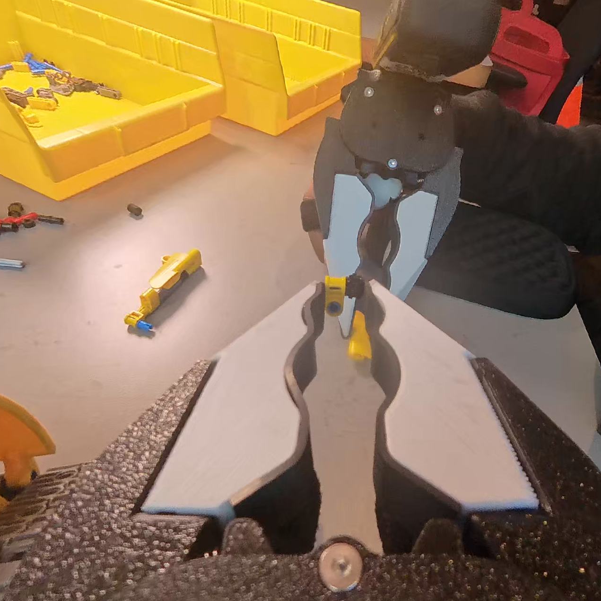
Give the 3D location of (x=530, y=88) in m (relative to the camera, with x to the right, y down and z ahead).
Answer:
(0.550, -0.496, 0.864)

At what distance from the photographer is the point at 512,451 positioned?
0.066 m

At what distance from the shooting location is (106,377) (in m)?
0.230

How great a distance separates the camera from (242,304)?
27.5cm

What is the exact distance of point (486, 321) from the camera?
0.276 meters

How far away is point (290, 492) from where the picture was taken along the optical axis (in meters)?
0.068

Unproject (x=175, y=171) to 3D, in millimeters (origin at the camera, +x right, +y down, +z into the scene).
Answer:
(-113, -120, 395)

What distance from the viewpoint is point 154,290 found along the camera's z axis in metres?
0.260

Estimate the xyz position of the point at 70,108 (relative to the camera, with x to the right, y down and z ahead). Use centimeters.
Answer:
(-23.4, -19.8, 45.6)

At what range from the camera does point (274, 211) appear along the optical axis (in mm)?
362

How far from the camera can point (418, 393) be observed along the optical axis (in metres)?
0.082

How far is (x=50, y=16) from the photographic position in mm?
488
